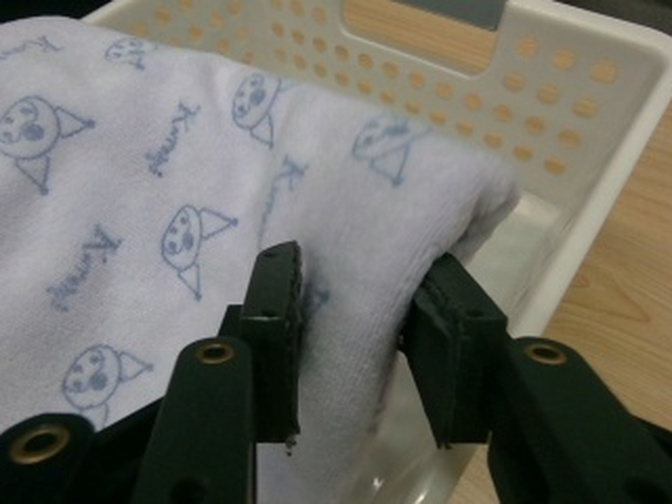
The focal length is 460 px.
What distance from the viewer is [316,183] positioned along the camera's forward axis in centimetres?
10.7

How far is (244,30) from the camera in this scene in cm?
25.6

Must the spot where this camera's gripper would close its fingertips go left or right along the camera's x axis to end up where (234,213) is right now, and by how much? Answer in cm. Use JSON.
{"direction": "left", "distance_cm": 3.2}

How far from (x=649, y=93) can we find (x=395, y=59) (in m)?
0.111

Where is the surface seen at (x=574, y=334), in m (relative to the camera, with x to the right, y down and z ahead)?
(0.095, 0.033, 0.188)

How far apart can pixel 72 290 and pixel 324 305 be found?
0.089m

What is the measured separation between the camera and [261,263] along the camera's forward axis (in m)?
0.091

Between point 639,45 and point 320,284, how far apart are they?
147 millimetres

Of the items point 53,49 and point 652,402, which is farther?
point 652,402

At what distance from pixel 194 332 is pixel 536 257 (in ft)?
0.503

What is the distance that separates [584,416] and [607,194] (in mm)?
84

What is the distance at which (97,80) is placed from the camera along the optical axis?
14.5cm

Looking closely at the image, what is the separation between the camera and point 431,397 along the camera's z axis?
0.081m

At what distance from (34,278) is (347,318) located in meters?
0.102

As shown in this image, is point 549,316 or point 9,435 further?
point 549,316

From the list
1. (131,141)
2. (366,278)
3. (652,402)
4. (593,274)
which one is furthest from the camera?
(593,274)

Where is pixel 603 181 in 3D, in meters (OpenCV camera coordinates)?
(0.072, -0.019, 0.126)

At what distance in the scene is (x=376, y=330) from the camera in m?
0.088

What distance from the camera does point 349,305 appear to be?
9.0cm

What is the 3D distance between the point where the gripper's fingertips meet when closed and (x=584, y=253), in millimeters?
57

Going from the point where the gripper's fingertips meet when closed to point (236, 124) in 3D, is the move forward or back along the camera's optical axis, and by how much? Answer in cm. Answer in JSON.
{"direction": "forward", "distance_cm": 2.7}

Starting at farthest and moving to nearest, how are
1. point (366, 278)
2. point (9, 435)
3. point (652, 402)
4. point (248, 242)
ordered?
point (652, 402)
point (248, 242)
point (366, 278)
point (9, 435)

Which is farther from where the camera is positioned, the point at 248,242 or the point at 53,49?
the point at 53,49

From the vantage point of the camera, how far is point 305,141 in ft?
0.392

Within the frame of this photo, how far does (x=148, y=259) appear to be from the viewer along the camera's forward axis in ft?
0.429

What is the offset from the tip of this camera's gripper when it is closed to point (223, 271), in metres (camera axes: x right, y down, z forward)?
(-0.033, -0.001, 0.009)

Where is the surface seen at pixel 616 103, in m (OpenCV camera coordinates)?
(0.104, -0.055, 0.175)
